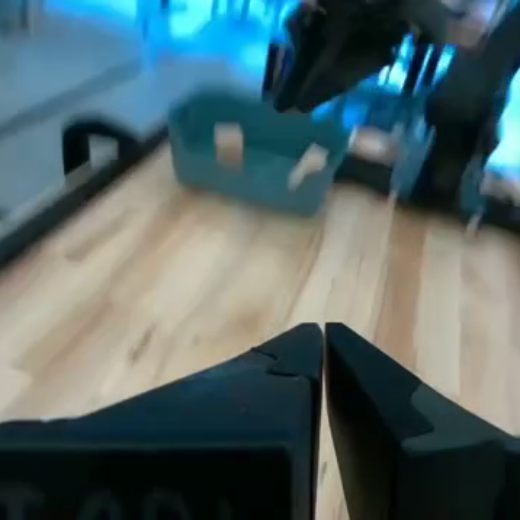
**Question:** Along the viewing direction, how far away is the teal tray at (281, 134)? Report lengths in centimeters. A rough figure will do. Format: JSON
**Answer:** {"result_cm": 62}

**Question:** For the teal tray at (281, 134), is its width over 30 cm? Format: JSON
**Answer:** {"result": false}

